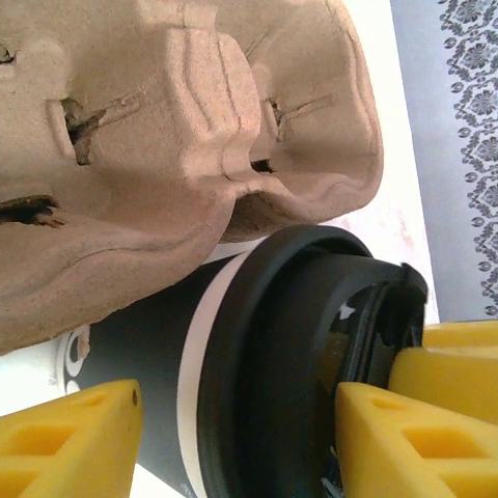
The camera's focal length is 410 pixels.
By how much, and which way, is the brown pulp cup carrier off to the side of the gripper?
My estimate is 0.045 meters left.
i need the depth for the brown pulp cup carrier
0.130 meters.
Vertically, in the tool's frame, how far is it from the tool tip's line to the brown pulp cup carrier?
It's 0.047 meters up.
